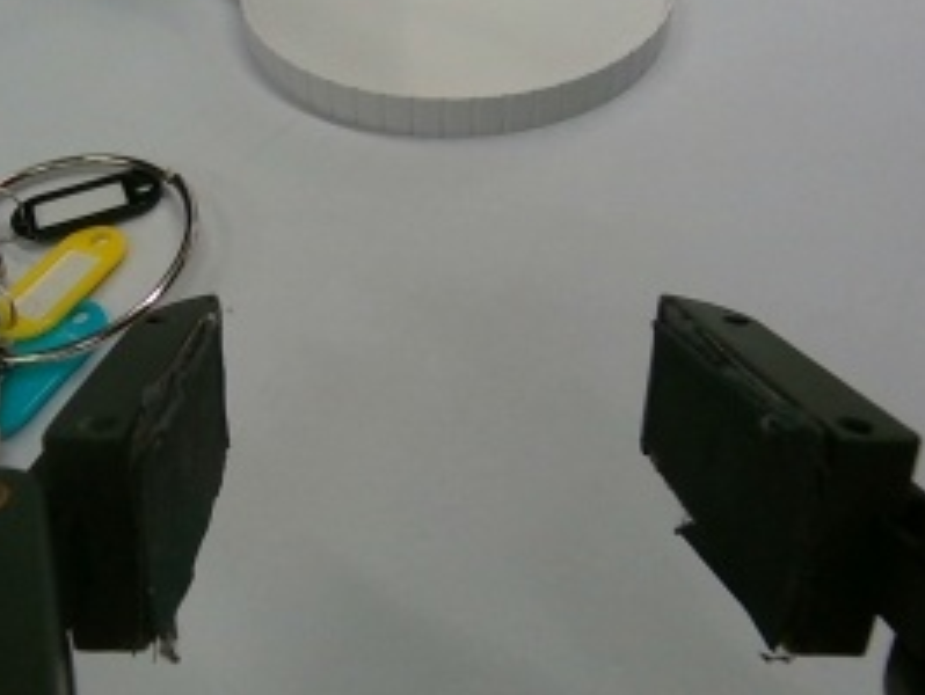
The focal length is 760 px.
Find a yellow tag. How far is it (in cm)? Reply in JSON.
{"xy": [78, 262], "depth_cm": 22.7}
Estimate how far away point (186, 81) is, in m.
0.29
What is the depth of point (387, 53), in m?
0.27
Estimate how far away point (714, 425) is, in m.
0.08
